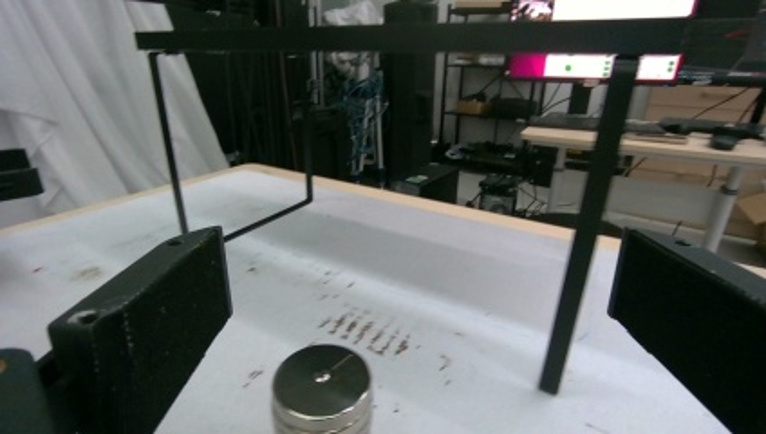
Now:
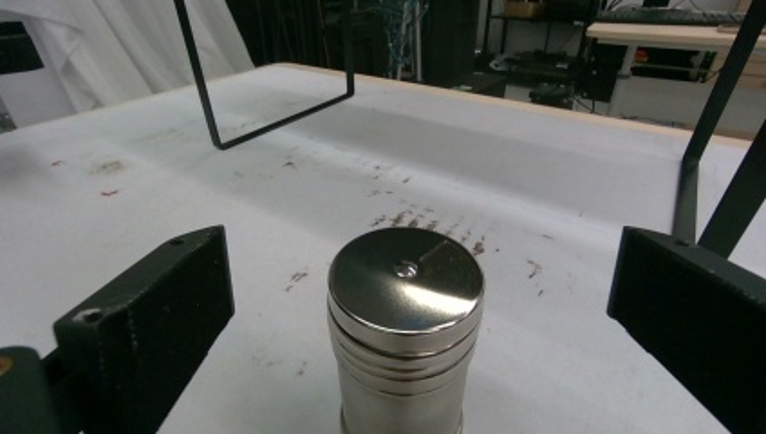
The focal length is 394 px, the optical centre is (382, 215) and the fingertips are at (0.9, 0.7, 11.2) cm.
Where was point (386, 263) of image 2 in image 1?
[310, 371]
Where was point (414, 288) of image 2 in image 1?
[326, 389]
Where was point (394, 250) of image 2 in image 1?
[316, 362]
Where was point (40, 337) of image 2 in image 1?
out of view
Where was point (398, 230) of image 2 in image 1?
[323, 347]
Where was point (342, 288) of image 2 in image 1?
[280, 388]
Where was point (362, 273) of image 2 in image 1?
[293, 378]
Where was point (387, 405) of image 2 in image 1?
out of view
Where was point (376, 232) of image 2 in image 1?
[308, 348]
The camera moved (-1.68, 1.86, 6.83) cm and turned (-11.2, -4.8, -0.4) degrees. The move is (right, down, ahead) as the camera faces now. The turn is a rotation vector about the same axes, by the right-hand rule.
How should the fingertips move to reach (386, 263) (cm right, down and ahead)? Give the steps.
Same point in image 1: (310, 371)
Lens distortion: small
Corrected for the turn = (310, 371) rotated by (11.2, 4.8, 0.4) degrees = (346, 286)
Shift in x = 346 - 386 = -40 px
Pixels from centre = 346 - 382 = -36 px
Depth = (focal length × move right - pixels from centre × move ahead) / shift = (394 × (-1.68) - (-36) × 6.83) / (-40) = (-661.92 - (-245.88)) / (-40) = -416.04 / (-40) = 10.4 cm
Right of the camera = (x - centre x) × depth / focal length = (386 - 382) × 10.4 / 394 = 0.1 cm
Down from the camera = (y - centre y) × depth / focal length = (263 - 215) × 10.4 / 394 = 1.3 cm
From the fingertips = (right, down, depth) - fingertips = (0.1, 1.3, 10.4) - (0.9, 0.7, 11.2) = (-0.8, 0.6, -0.8) cm
Would the fingertips close on that exact spot? yes
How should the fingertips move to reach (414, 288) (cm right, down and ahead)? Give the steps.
Same point in image 1: (326, 389)
Lens distortion: small
Corrected for the turn = (326, 389) rotated by (11.2, 4.8, 0.4) degrees = (361, 302)
Shift in x = 361 - 414 = -53 px
Pixels from centre = 361 - 382 = -21 px
Depth = (focal length × move right - pixels from centre × move ahead) / shift = (394 × (-1.68) - (-21) × 6.83) / (-53) = (-661.92 - (-143.43)) / (-53) = -518.49 / (-53) = 9.8 cm
Right of the camera = (x - centre x) × depth / focal length = (414 - 382) × 9.8 / 394 = 0.8 cm
Down from the camera = (y - centre y) × depth / focal length = (288 - 215) × 9.8 / 394 = 1.8 cm
From the fingertips = (right, down, depth) - fingertips = (0.8, 1.8, 9.8) - (0.9, 0.7, 11.2) = (-0.1, 1.1, -1.4) cm
Would the fingertips close on that exact spot? yes
